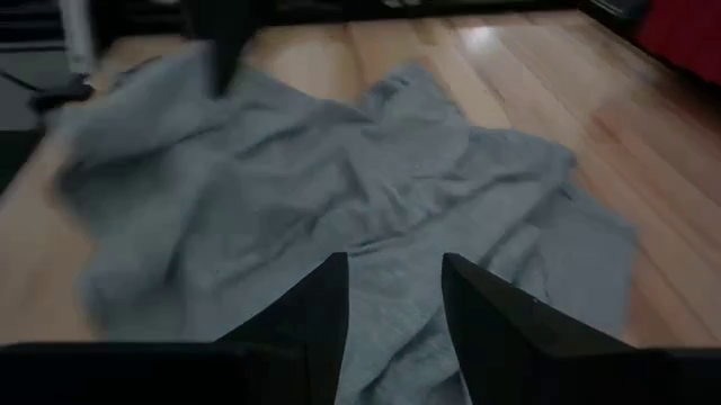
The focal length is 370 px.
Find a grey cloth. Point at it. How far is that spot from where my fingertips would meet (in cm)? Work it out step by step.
Where the fingertips would meet: at (397, 266), depth ≈ 10.9 cm
Grey cloth: at (251, 181), depth ≈ 29.9 cm
Ahead = object depth − fingertip depth = 29.9 − 10.9 = 19.0 cm
Right of the fingertips ≈ -10.1 cm
Down from the fingertips ≈ -3.7 cm
Total distance = √(ahead² + right² + down²) = √(19.0² + (-10.1)² + (-3.7)²) = 21.8 cm
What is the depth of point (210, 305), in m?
0.230
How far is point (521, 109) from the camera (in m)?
0.393
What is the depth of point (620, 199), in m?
0.300
